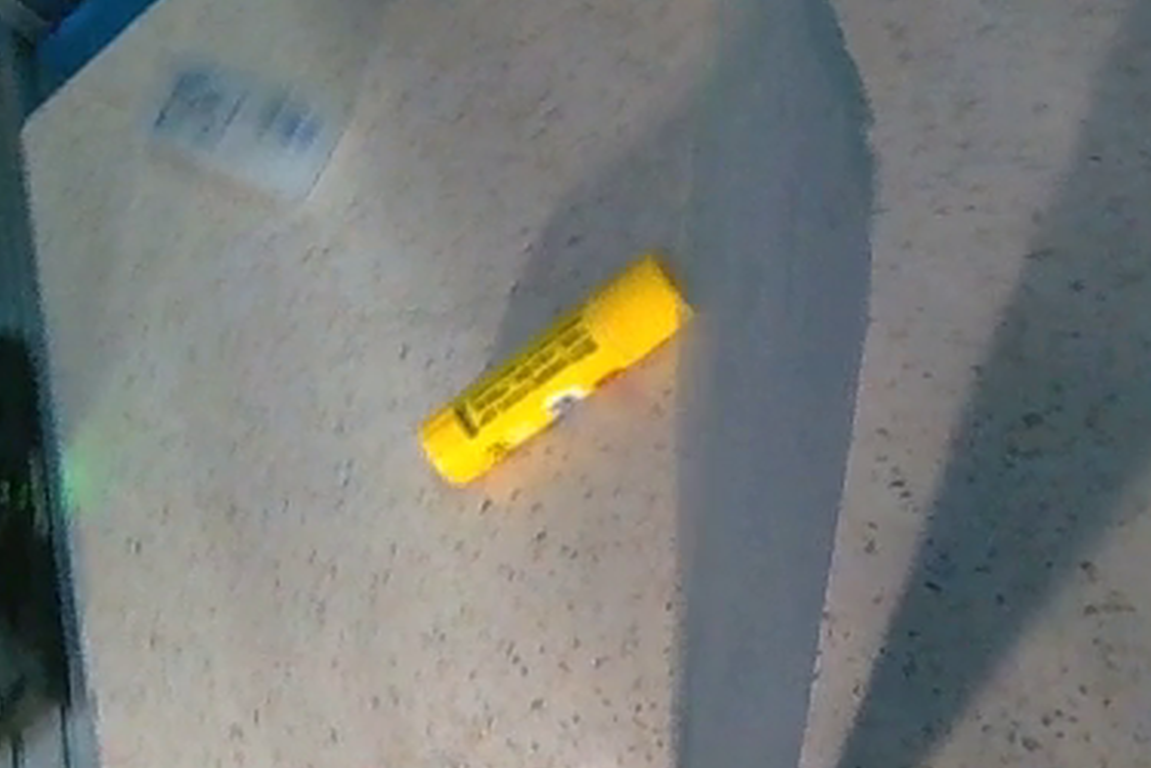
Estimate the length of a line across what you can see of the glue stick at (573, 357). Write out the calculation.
Physical span ≈ 9.6 cm
Edges: (431, 462), (674, 285)
Apparent span = √((674 - 431)² + (462 - 285)²) = 301 px
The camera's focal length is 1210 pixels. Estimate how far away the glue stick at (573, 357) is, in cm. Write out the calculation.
Distance = focal length · physical span / apparent span = 1210 · 9.6 / 301 = 38.6 cm
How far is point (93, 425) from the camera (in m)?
0.521
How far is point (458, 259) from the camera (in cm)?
44.1
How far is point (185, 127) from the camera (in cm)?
52.5
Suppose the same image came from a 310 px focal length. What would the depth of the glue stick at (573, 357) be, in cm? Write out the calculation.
Distance = focal length · physical span / apparent span = 310 · 9.6 / 301 = 9.9 cm
